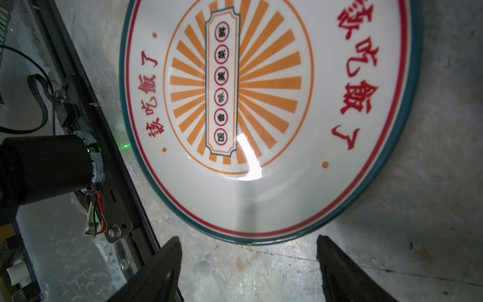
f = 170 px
Input: pointing at the cream plate at pixel (x=267, y=91): required horizontal and vertical move
Give it in mm. Roughly is fine. Format: JSON Use signs: + is right and down.
Output: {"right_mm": 14, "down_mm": -69}
Input: Let me know the depth of the cream plate at pixel (x=267, y=91). Give it in mm. Roughly is fine. Format: JSON
Output: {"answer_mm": 117}
